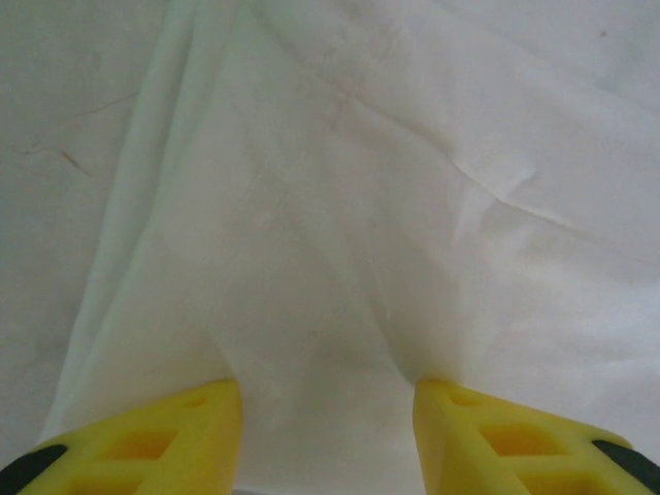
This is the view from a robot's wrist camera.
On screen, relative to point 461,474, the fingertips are higher.
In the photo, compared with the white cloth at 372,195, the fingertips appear lower.
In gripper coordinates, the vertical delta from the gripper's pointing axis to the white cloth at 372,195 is 42 millimeters up.
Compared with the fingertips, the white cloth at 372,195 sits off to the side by 11 millimeters to the right.
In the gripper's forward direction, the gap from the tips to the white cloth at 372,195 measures 22 millimeters.
